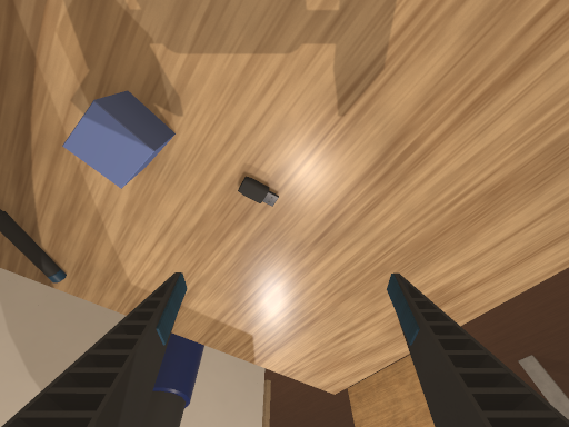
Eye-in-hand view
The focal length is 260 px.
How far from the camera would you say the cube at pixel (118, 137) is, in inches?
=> 7.1 inches.
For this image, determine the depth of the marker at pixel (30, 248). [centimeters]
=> 27.6 centimeters.
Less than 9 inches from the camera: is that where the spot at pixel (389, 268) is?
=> No.
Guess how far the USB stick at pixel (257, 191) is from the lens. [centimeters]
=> 24.4 centimeters.
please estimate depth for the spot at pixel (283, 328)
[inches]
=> 14.8 inches.
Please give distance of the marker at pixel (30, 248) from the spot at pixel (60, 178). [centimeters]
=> 9.7 centimeters.
